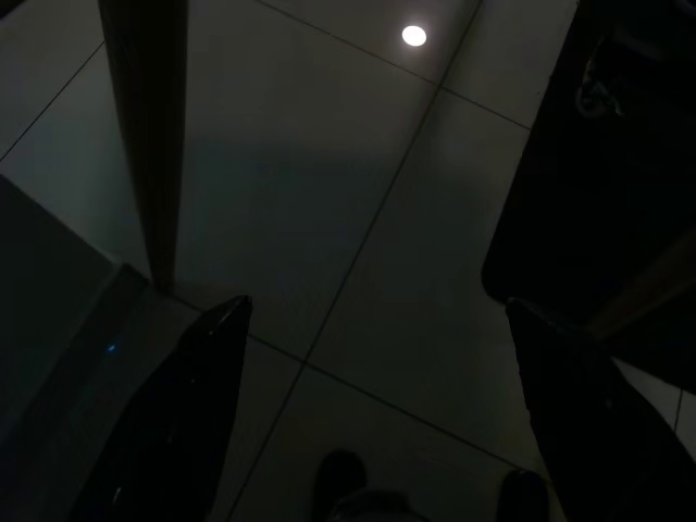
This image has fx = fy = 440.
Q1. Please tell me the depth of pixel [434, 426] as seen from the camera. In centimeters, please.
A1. That's 65.1 cm.

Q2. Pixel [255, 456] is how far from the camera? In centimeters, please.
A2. 60.6 cm or so.

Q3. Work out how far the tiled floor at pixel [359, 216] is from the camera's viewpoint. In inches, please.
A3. Maybe 30.0 in.

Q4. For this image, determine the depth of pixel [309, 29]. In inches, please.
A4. Pixel [309, 29] sits about 34.0 in away.

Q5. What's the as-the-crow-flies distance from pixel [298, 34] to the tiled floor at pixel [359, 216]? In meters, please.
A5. ~0.403 m

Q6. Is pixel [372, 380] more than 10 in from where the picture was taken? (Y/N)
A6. Y.

